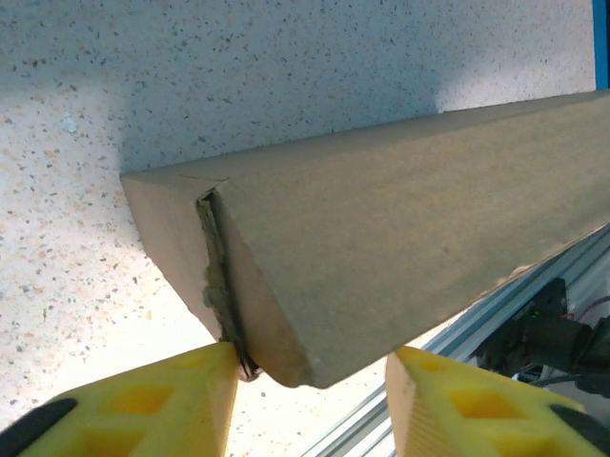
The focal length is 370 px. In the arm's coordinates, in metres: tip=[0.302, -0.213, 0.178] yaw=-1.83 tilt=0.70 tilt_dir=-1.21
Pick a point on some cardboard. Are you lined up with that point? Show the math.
Cardboard: at (329, 248)
Going straight down, the gripper lands at: (309, 364)
Gap right in the image ≈ 0.005 m
Gap up in the image ≈ 0.029 m
Image right, in the arm's axes = (cos(yaw), sin(yaw)) = (cos(-1.83), sin(-1.83)) = (-0.256, -0.967)
Image up, in the arm's axes = (-sin(yaw), cos(yaw)) = (0.967, -0.256)
Move = gap right × image right + gap up × image up = 0.005 × (-0.256, -0.967) + 0.029 × (0.967, -0.256) = (0.027, -0.012) m
Goal = tip + move = (0.302, -0.213) + (0.027, -0.012) = (0.329, -0.225) m
Distance to move = √(0.027² + (-0.012)²) = 0.030 m
Lined up (within 0.02 m)? 0.030 ≥ 0.02, so no
